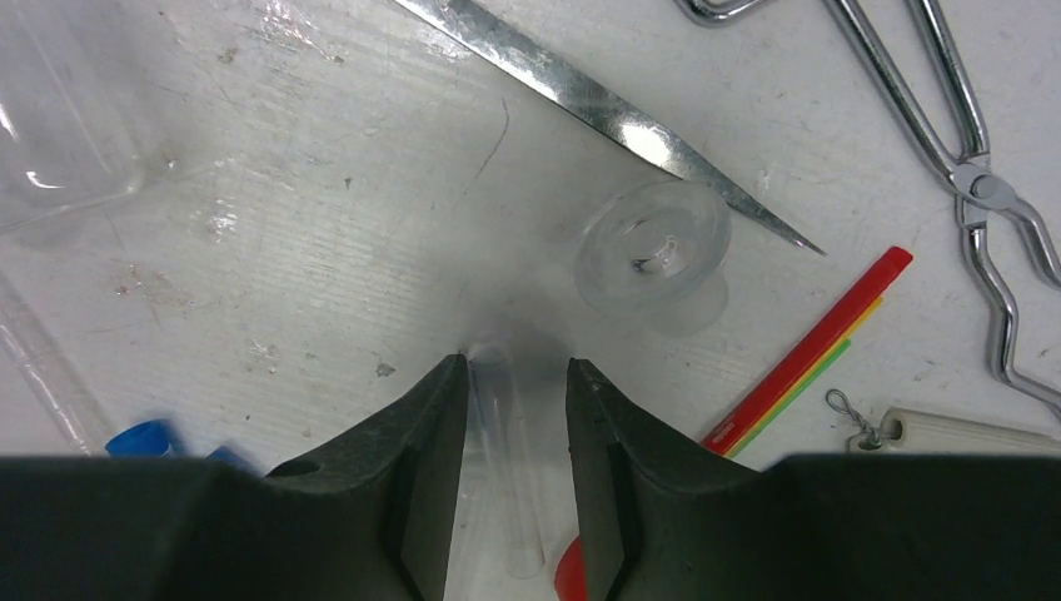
Q: How much distance separates the camera from the object at <815, 344>? Use centimetres.
A: 15.0 cm
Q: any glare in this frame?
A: Yes, there are bright reflections on the metal tools and the clear plastic.
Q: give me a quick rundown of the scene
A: A dark two-fingered gripper is over a scuffed, light-coloured work surface with lab-style items spread around. There's a pointed metal tool, metal tongs, a small clear round dish-like piece, a clear tube between the fingers and a clear plastic container at the top left. Red, yellow and green strips lie to the right, with some blue and red items partly hidden by the gripper.
Q: how wide would u say the object at <654, 244> is
Use centimetres.
A: 4.2 cm
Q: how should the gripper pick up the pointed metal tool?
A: By the wide end, away from the tip
Q: Give me the range from the camera to the object at <654, 244>. Use centimetres.
A: 14.1 cm
